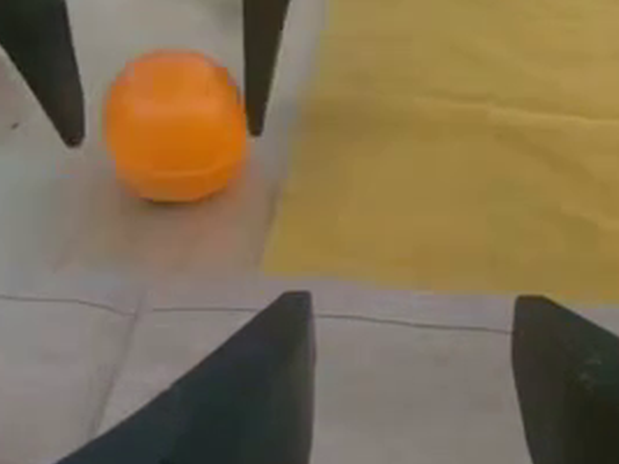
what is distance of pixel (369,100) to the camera 320 mm
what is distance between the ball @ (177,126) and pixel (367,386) 110 mm
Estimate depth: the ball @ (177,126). 264 mm
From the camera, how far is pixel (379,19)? 360 mm
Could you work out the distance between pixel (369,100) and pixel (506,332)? 125 mm
